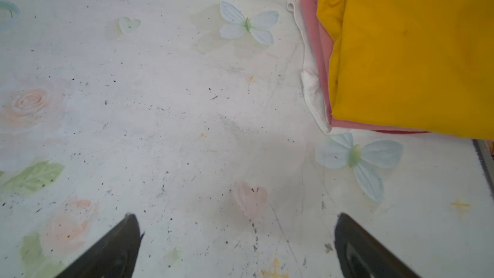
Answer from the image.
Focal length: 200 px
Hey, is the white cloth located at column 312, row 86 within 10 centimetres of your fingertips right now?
no
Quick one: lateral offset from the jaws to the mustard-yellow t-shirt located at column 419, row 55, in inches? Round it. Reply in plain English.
The left/right displacement of the mustard-yellow t-shirt located at column 419, row 55 relative to the tool tip is 8 inches to the right.
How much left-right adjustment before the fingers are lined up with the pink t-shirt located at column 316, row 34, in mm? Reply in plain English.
The horizontal offset in the image from the tool tip to the pink t-shirt located at column 316, row 34 is 124 millimetres to the right.
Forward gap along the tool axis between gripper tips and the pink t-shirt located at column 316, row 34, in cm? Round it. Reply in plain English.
The remaining forward travel before the fingers are even with the pink t-shirt located at column 316, row 34 is 25 centimetres.
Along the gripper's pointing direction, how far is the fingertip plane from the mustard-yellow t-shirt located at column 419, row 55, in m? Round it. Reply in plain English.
For the fingertips to be even with the mustard-yellow t-shirt located at column 419, row 55, the arm must advance 0.16 metres.
